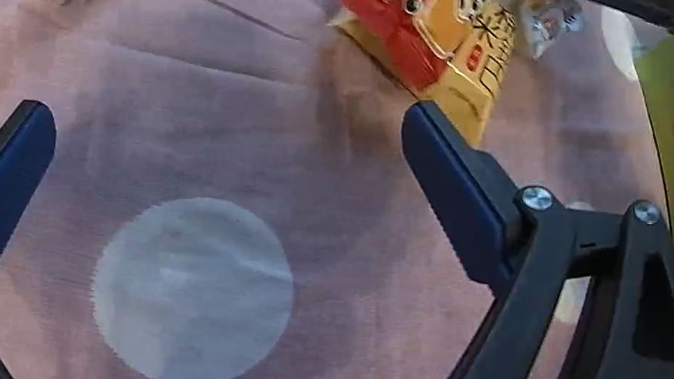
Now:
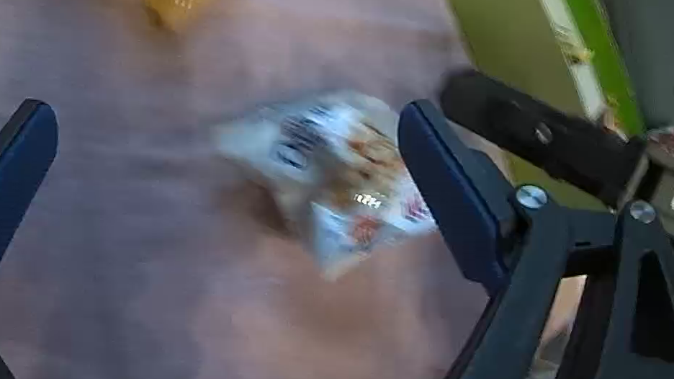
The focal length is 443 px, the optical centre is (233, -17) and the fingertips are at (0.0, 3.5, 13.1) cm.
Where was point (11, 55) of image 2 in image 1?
[304, 184]
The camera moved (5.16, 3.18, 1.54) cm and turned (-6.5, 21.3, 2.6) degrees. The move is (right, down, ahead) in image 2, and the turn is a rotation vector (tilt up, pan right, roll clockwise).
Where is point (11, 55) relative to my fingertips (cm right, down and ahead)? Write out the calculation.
Match in image 1: (304, 184)
Lens distortion: too large to triangulate
Depth by eye ≈ 14.4 cm
Right of the camera ≈ -8.0 cm
Down from the camera ≈ 2.6 cm
From the fingertips = (right, down, depth) - fingertips = (-8.0, 2.6, 14.4) - (0.0, 3.5, 13.1) = (-8.0, -0.9, 1.3) cm
Between the fingers? no
